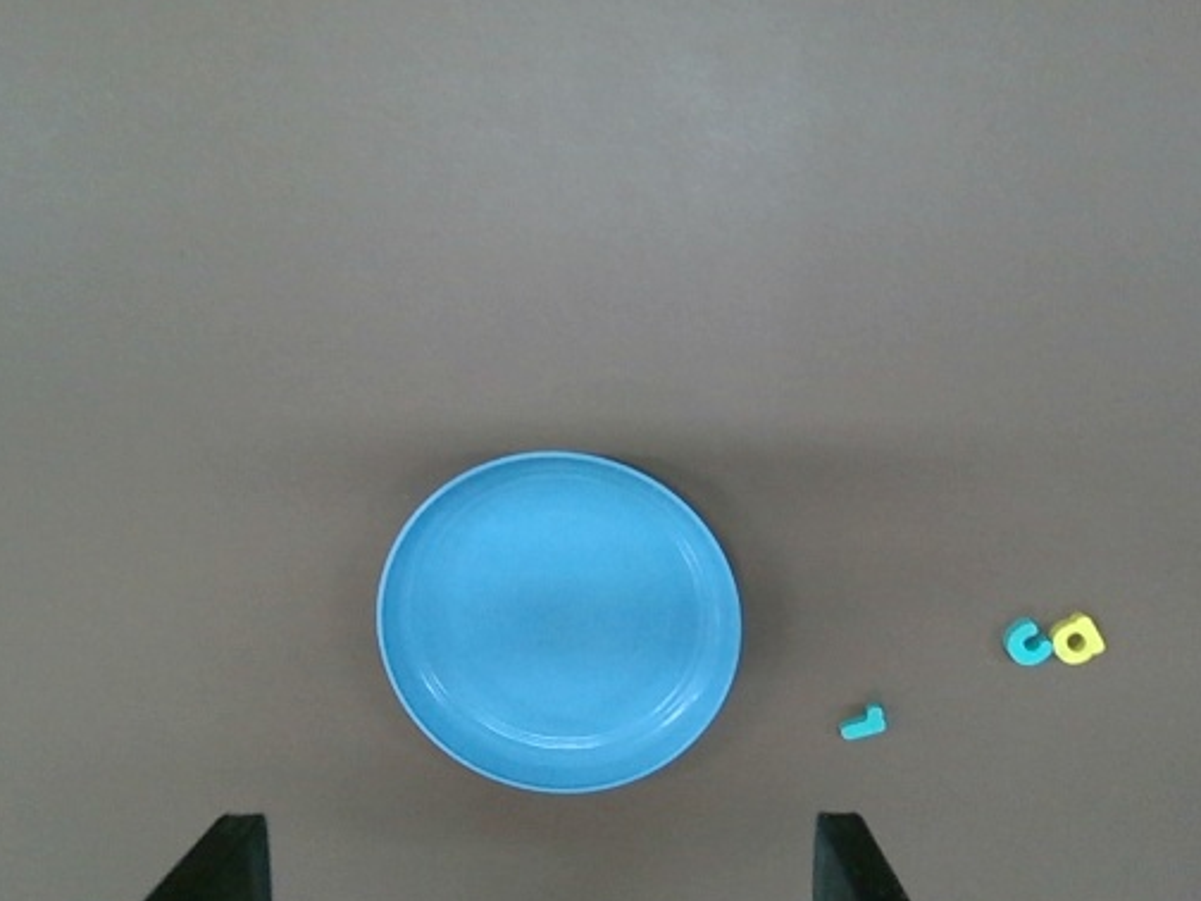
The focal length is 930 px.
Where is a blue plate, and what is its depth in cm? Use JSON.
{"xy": [556, 594], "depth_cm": 51.5}
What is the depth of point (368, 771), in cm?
55.2
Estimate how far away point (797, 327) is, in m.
0.48
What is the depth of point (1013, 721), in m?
0.52
